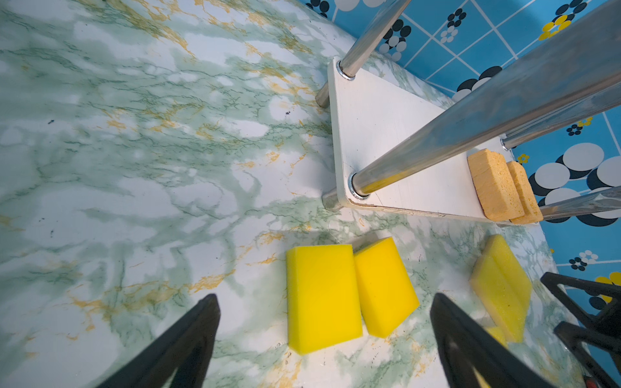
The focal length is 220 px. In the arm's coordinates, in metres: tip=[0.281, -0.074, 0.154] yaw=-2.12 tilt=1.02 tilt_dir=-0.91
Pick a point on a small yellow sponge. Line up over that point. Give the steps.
Small yellow sponge: pixel (389, 301)
Going straight down, the gripper lands at: (246, 300)
Offset right in the image ≈ 0.159 m
Offset up in the image ≈ -0.003 m
Image right, in the arm's axes = (cos(yaw), sin(yaw)) = (cos(-2.12), sin(-2.12)) = (-0.522, -0.853)
Image up, in the arm's axes = (-sin(yaw), cos(yaw)) = (0.853, -0.522)
Move = offset right · image right + offset up · image up = 0.159 · (-0.522, -0.853) + (-0.003) · (0.853, -0.522) = (-0.086, -0.134) m
Target = tip + move = (0.281, -0.074) + (-0.086, -0.134) = (0.195, -0.208) m
Distance to move = √((-0.086)² + (-0.134)²) = 0.159 m
Lined up before moving (within 0.02 m)? 0.159 ≥ 0.02, so no
